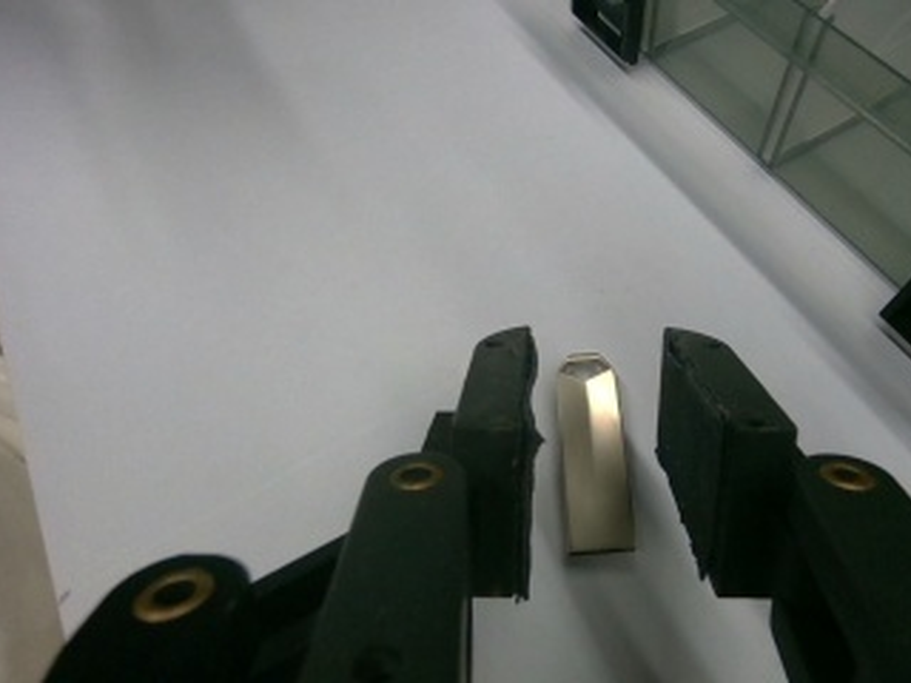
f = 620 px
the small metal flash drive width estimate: 0.012 m.
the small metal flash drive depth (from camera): 0.116 m.
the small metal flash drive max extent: 0.038 m.
